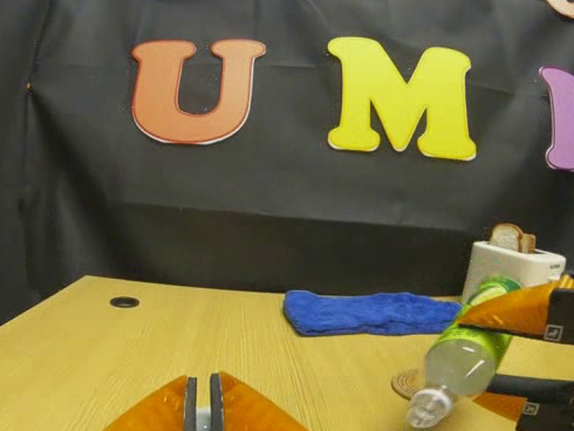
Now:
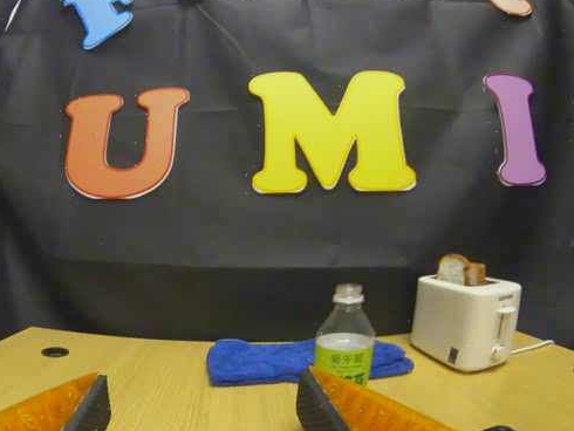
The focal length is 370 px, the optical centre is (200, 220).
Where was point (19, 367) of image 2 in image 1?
[90, 320]
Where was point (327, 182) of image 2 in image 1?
[398, 144]
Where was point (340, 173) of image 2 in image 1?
[410, 138]
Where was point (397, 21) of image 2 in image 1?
[464, 5]
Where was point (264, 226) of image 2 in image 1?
[336, 181]
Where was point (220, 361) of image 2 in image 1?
[303, 311]
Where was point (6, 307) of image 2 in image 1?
[57, 254]
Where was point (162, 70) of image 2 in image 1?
[236, 23]
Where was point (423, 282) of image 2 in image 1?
[478, 247]
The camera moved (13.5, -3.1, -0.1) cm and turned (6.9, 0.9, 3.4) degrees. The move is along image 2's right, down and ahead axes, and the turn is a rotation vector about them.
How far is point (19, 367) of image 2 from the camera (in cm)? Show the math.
Same point in image 1: (90, 320)
Lens distortion: too large to triangulate
Depth by eye: about 51.4 cm
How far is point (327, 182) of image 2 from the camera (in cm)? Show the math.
Same point in image 1: (398, 144)
Lens distortion: too large to triangulate
Depth by eye: about 68.5 cm
